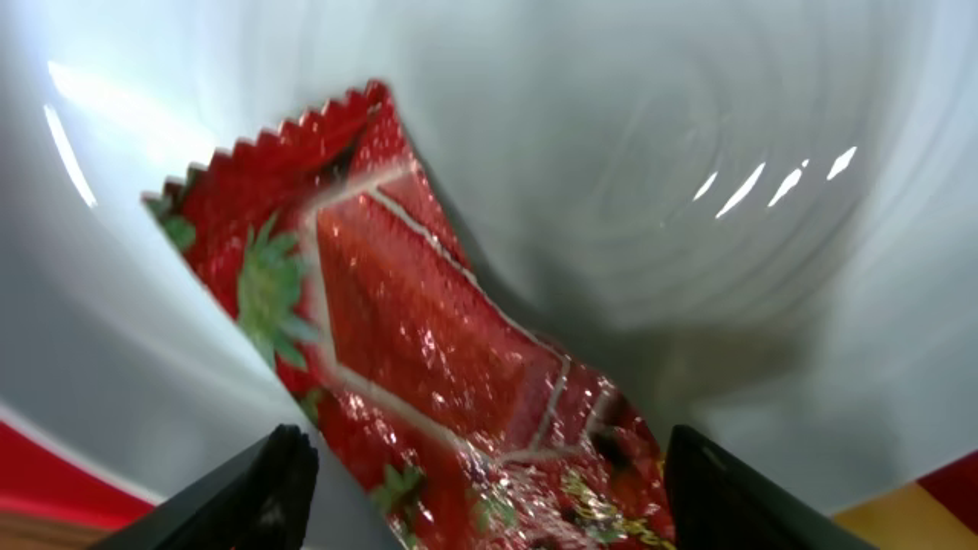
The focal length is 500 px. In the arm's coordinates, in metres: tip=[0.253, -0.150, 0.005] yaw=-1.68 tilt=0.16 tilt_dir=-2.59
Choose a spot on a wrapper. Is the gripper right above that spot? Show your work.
Wrapper: pixel (497, 449)
Where the gripper would land: (484, 452)
Error right in the image ≈ 0.001 m
Error up in the image ≈ 0.012 m
Image right, in the arm's axes = (cos(yaw), sin(yaw)) = (cos(-1.68), sin(-1.68)) = (-0.109, -0.994)
Image up, in the arm's axes = (-sin(yaw), cos(yaw)) = (0.994, -0.109)
Move = error right · image right + error up · image up = 0.001 · (-0.109, -0.994) + 0.012 · (0.994, -0.109) = (0.012, -0.002) m
Goal = tip + move = (0.253, -0.150) + (0.012, -0.002) = (0.265, -0.152) m
Length of the move = √(0.012² + (-0.002)²) = 0.012 m
Lined up (within 0.02 m)? 0.012 < 0.02, so yes
